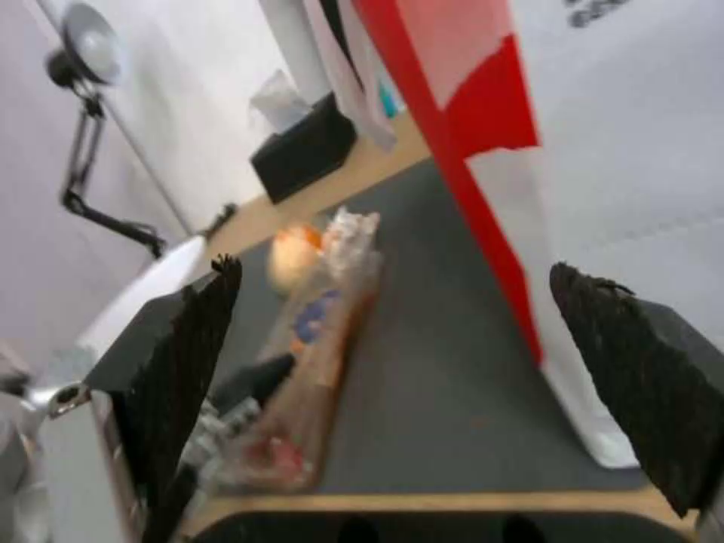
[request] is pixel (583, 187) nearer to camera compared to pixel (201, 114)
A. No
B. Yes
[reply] B
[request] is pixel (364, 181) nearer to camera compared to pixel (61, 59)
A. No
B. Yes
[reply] B
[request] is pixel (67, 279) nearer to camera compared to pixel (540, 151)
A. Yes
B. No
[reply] B
